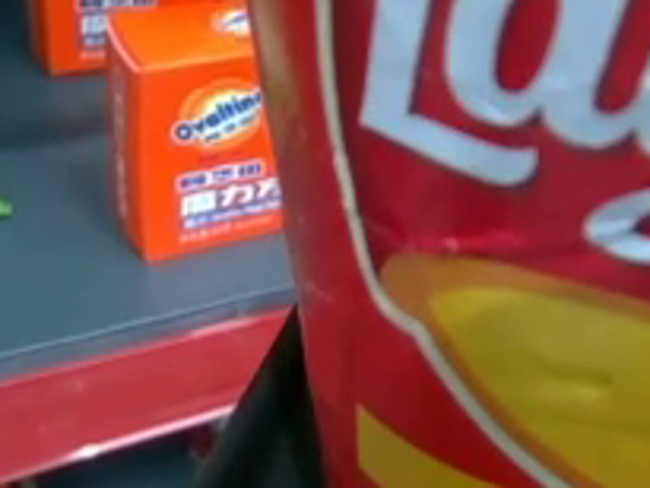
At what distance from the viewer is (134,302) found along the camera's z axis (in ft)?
1.465

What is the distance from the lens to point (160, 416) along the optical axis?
0.443 metres

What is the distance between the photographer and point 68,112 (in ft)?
1.730

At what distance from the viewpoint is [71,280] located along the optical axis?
45.2 cm

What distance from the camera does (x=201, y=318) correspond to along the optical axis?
0.446 metres

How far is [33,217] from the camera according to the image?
18.74 inches
